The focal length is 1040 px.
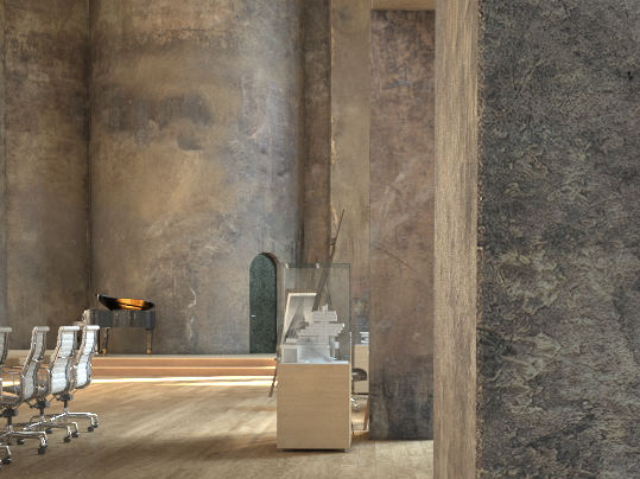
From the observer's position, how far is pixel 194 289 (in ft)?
75.3

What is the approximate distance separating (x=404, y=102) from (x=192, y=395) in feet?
22.8

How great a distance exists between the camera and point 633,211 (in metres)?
1.69

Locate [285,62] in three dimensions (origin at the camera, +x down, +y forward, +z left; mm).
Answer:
(-3997, 24382, 765)

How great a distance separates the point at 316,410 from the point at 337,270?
45.5 meters

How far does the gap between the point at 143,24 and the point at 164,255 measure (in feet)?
16.6

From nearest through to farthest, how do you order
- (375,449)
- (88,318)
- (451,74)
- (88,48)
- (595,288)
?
(595,288)
(451,74)
(375,449)
(88,318)
(88,48)

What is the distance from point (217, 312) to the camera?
2299cm

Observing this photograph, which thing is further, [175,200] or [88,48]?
[88,48]

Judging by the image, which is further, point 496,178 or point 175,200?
point 175,200

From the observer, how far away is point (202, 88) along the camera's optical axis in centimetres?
2331

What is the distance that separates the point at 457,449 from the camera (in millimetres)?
2016

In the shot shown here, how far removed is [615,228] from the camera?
169 cm

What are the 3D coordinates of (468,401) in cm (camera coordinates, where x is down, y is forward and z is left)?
(29, 181, -26)

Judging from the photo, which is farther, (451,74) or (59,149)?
(59,149)

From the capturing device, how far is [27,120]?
2390 centimetres

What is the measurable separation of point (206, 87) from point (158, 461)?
16.3 metres

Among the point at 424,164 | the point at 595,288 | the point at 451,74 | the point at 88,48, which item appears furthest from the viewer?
the point at 88,48

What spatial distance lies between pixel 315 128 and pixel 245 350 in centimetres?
564

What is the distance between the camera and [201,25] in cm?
2342

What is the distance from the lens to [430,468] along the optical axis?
7.41m

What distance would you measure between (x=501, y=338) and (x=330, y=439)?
6.86 metres

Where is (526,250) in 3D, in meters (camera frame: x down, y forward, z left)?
(0.02, 1.69, -0.34)
